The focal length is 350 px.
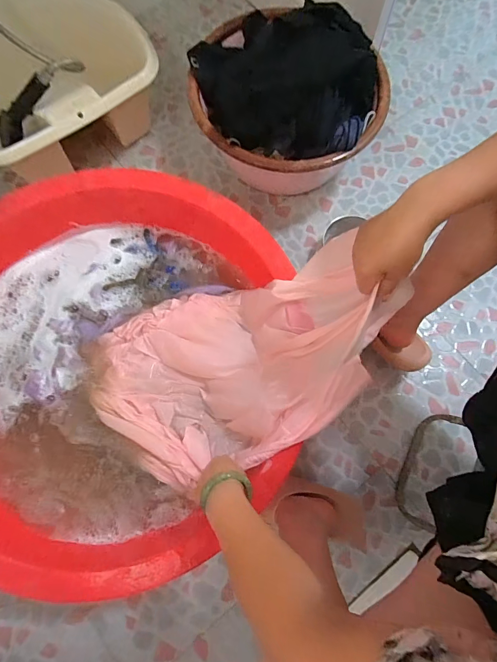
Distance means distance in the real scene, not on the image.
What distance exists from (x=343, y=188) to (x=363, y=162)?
0.096 m

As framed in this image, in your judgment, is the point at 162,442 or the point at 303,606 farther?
the point at 162,442

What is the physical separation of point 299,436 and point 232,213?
403mm

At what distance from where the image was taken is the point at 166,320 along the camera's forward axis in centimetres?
67.1

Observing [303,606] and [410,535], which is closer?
[303,606]

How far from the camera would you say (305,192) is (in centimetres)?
84.4

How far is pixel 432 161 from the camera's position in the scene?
2.885 feet

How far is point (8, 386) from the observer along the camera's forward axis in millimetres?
640

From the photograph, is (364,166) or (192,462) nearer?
(192,462)

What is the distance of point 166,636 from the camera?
58.5 centimetres

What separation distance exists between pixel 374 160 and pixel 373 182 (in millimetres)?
69

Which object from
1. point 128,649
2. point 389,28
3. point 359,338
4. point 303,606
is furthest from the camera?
point 389,28

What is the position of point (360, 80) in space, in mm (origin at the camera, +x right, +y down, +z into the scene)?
(215, -473, 689)

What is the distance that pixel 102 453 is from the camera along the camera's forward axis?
602 millimetres

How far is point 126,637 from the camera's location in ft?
1.922

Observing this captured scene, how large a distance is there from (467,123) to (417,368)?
693mm

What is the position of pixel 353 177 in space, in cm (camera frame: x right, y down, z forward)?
(25.8, -37.1, 86.8)

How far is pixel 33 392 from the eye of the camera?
0.638 metres

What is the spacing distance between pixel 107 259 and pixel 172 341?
8.84 inches

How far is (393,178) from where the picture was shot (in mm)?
866

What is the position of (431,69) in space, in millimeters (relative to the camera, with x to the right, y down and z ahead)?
(497, -704, 976)

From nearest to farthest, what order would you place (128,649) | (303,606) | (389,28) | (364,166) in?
(303,606) < (128,649) < (364,166) < (389,28)

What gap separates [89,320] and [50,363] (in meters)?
0.103
